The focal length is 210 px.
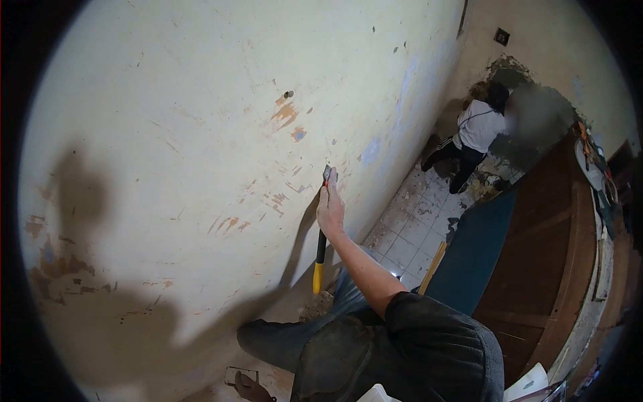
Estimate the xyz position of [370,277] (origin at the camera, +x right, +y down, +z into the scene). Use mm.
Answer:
(81, 162, 417)

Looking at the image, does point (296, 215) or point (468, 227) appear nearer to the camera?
point (296, 215)

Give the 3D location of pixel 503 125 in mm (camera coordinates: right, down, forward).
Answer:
(1630, -739, 1362)

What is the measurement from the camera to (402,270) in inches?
91.32

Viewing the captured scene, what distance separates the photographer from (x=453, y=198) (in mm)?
2618

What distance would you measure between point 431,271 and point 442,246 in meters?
0.352

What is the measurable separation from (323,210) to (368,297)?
0.224 m

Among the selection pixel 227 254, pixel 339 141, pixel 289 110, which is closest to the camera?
pixel 289 110

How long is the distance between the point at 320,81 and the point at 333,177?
0.257m

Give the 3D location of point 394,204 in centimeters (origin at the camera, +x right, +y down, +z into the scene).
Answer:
(80.3, 2.2, 262.3)

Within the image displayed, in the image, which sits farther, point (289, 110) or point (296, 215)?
point (296, 215)

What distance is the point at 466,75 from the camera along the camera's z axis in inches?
63.28

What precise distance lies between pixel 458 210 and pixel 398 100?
8.131 ft

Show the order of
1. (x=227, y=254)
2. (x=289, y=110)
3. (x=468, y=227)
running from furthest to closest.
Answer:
(x=468, y=227), (x=227, y=254), (x=289, y=110)

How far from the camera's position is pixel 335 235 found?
47.6 centimetres

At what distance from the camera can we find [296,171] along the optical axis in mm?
375

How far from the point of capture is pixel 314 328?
0.527 meters

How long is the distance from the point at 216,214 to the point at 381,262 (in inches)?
92.28

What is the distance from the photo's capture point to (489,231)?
1.480 m

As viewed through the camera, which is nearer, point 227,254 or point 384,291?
point 227,254

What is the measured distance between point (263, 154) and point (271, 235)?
219mm

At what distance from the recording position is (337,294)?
0.655m

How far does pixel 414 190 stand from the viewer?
2.664 meters
